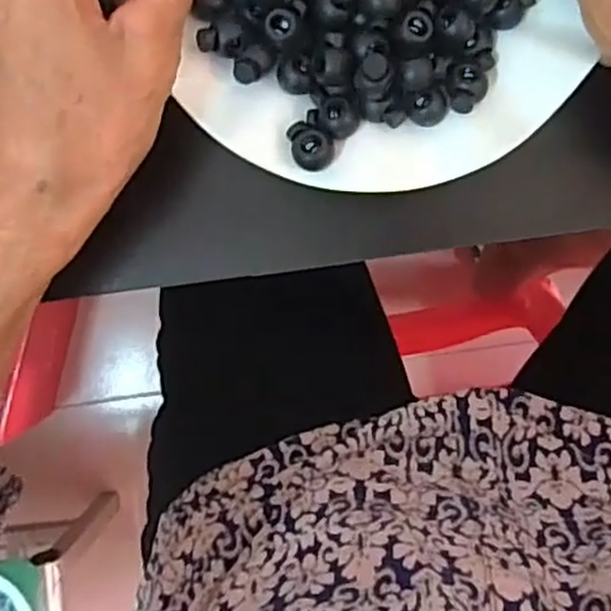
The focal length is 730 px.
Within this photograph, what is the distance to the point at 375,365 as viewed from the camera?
1.823 ft

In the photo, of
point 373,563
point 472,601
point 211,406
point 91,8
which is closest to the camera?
point 91,8

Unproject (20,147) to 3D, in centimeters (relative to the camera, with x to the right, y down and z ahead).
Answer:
(-8.8, -5.0, 22.9)

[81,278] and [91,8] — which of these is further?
[81,278]

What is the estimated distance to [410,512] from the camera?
34.6 cm

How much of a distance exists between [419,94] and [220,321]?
29.7 cm

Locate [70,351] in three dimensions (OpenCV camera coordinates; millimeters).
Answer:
(-344, 61, 1137)

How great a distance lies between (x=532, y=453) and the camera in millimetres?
396

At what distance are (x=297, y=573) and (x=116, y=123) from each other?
0.203m

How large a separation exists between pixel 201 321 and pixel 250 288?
41 millimetres

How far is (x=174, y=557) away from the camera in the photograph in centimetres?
41.6

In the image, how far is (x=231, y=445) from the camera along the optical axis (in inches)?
20.63

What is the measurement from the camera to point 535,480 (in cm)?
38.9

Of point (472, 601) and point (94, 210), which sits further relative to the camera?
point (472, 601)

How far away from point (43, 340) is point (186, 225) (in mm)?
751

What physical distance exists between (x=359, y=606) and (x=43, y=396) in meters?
0.898

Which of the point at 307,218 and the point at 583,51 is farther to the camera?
the point at 307,218

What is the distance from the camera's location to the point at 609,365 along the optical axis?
1.780 feet

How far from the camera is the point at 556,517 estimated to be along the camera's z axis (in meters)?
0.361

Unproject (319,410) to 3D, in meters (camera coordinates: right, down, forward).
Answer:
(0.011, 0.073, 0.547)

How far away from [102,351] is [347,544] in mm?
908

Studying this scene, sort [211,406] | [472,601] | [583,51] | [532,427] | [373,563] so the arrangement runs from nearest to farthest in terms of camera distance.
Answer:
[583,51] → [472,601] → [373,563] → [532,427] → [211,406]

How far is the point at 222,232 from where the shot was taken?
1.084 ft
